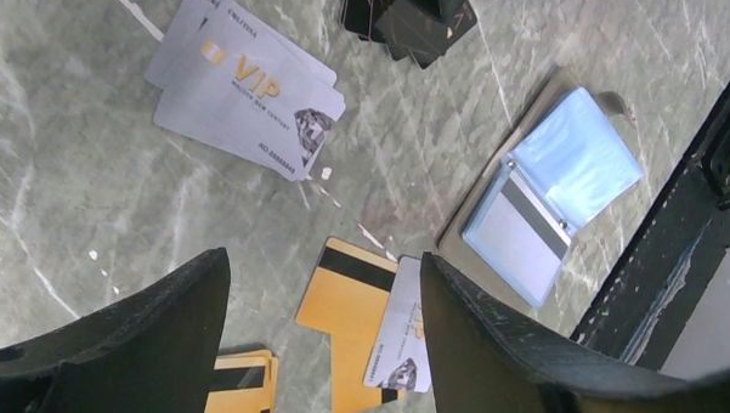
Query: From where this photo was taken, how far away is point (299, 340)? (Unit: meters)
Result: It's roughly 0.306 m from the lens.
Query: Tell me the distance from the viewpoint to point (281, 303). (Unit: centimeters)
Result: Point (281, 303) sits about 29.7 cm away.
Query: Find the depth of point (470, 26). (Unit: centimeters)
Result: 33.3 cm.
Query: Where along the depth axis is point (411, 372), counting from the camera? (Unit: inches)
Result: 13.8 in from the camera.
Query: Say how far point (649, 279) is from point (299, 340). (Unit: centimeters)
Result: They're about 33.4 cm apart.
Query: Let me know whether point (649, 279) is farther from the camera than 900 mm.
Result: no
